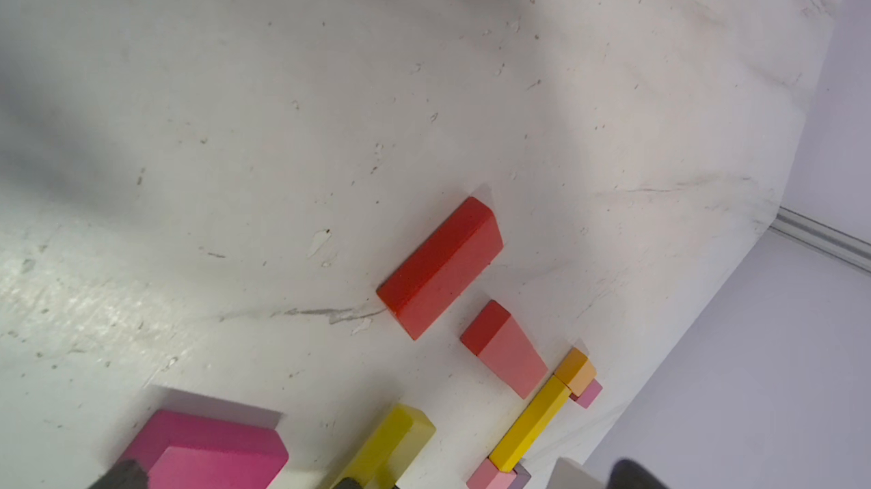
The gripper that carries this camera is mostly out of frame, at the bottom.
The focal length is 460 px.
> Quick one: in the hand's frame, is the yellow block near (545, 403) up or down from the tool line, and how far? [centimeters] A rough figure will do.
22 down
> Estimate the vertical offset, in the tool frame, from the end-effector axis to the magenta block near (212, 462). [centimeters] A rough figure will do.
6 down
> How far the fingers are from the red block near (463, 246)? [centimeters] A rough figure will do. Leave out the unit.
12
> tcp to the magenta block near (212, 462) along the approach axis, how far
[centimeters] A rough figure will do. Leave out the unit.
5
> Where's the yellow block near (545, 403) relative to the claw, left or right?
right
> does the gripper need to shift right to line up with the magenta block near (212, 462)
no
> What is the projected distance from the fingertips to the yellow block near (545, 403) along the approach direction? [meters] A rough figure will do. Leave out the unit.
0.23
